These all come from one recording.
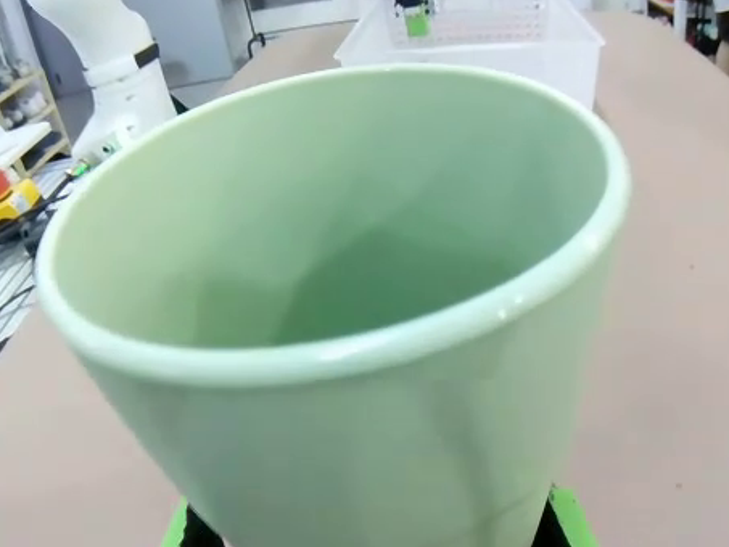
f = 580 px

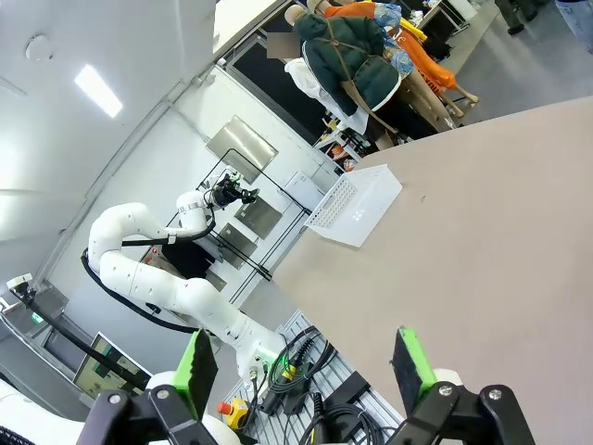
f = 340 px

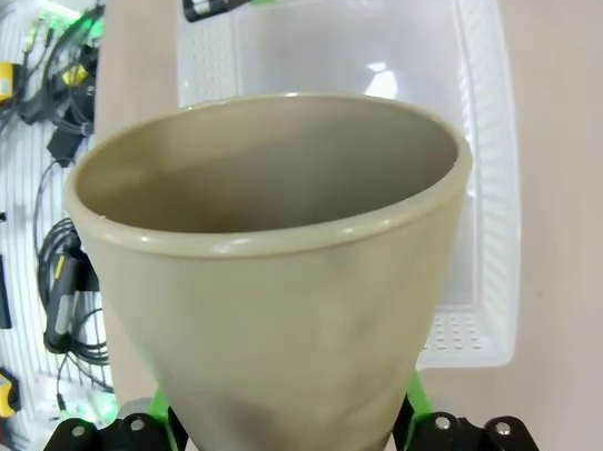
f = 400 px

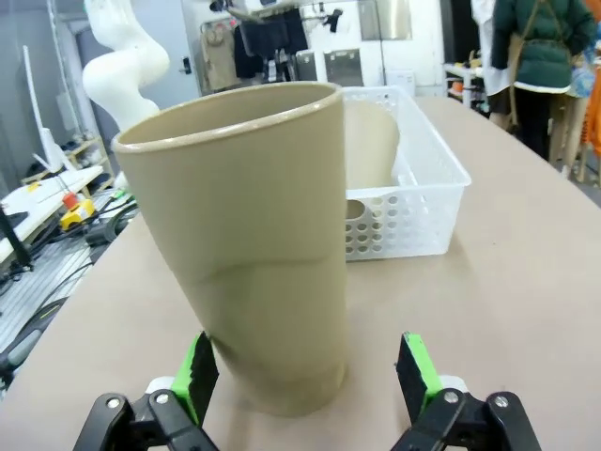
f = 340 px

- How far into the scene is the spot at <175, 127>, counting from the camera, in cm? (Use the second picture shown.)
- Approximately 406.4 centimetres
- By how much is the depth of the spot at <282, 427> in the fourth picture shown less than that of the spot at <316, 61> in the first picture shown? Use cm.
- 52.9 centimetres
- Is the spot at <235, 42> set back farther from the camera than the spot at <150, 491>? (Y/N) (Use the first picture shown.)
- Y
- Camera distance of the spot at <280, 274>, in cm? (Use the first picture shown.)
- Approximately 12.1 centimetres
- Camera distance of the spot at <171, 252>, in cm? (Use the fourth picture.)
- Approximately 10.7 centimetres
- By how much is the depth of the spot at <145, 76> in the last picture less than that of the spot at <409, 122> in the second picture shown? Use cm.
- 139.3 centimetres
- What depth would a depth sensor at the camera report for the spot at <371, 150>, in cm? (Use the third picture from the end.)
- Approximately 318.7 centimetres
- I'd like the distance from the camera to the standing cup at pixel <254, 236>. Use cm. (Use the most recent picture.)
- Approximately 9.8 centimetres
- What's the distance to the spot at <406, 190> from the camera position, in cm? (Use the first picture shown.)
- Approximately 11.5 centimetres
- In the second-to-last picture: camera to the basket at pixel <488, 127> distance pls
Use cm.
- Approximately 28.6 centimetres
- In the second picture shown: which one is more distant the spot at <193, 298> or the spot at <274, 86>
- The spot at <274, 86>
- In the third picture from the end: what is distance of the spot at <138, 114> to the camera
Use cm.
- Approximately 340.2 centimetres
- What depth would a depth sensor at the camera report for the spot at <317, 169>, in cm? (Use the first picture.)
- Approximately 11.4 centimetres
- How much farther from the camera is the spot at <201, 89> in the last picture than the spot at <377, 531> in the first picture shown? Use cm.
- 337.5 centimetres
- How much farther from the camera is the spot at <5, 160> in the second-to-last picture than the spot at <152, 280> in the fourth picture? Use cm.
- 32.8 centimetres
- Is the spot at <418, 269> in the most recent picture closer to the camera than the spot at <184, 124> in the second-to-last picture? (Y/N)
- N
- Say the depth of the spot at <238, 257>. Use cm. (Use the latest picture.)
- Approximately 10.2 centimetres
